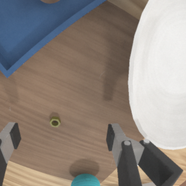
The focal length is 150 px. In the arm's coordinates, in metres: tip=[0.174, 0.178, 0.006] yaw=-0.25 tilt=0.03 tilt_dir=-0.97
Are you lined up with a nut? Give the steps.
Nut: at (55, 124)
Spot straight below the gripper: (63, 116)
Error right in the image ≈ -0.008 m
Error up in the image ≈ -0.008 m
Image right, in the arm's axes = (cos(yaw), sin(yaw)) = (cos(-0.25), sin(-0.25)) = (0.969, -0.247)
Image up, in the arm's axes = (-sin(yaw), cos(yaw)) = (0.247, 0.969)
Move = error right × image right + error up × image up = -0.008 × (0.969, -0.247) + (-0.008) × (0.247, 0.969) = (-0.010, -0.006) m
New position = tip + move = (0.174, 0.178) + (-0.010, -0.006) = (0.164, 0.172) m
Length of the move = √((-0.010)² + (-0.006)²) = 0.012 m
Lined up (within 0.02 m)? 0.012 < 0.02, so yes
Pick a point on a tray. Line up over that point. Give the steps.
Tray: at (27, 18)
Spot straight below the gripper: (63, 116)
Error right in the image ≈ -0.027 m
Error up in the image ≈ 0.093 m
Image right, in the arm's axes = (cos(yaw), sin(yaw)) = (cos(-0.25), sin(-0.25)) = (0.969, -0.247)
Image up, in the arm's axes = (-sin(yaw), cos(yaw)) = (0.247, 0.969)
Move = error right × image right + error up × image up = -0.027 × (0.969, -0.247) + 0.093 × (0.247, 0.969) = (-0.003, 0.097) m
New position = tip + move = (0.174, 0.178) + (-0.003, 0.097) = (0.171, 0.275) m
Length of the move = √((-0.003)² + 0.097²) = 0.097 m
Lined up before moving (within 0.02 m)? 0.097 ≥ 0.02, so no
